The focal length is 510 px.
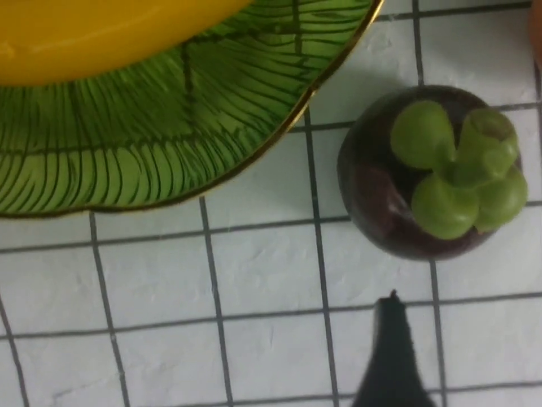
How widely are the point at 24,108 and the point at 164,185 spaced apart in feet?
0.253

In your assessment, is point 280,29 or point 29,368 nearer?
point 280,29

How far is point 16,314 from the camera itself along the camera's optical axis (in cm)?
24.5

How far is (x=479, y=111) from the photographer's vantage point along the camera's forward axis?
0.163 m

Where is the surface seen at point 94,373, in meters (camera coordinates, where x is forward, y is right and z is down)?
(0.245, -0.083, 0.080)

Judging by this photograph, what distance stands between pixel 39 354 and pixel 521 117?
242mm

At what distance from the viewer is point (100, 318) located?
0.791ft

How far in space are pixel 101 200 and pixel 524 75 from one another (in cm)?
17.8

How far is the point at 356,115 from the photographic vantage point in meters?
0.219

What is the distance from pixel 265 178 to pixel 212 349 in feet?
0.271

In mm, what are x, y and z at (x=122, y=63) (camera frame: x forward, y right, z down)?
(188, -53, -50)

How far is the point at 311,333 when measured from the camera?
0.760ft

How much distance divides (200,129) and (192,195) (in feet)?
0.120

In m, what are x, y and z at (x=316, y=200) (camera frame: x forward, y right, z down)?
(0.225, 0.020, -0.001)

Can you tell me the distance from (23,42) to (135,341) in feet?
0.443

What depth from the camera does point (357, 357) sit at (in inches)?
9.09

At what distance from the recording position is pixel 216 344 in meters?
0.237

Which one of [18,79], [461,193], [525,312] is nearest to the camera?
[461,193]

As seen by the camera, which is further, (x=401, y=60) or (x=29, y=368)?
(x=29, y=368)

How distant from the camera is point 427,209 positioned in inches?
6.38

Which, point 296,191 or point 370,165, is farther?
point 296,191

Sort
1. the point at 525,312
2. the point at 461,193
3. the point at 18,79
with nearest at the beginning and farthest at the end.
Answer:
the point at 461,193
the point at 18,79
the point at 525,312

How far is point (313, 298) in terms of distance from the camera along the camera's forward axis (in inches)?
9.04
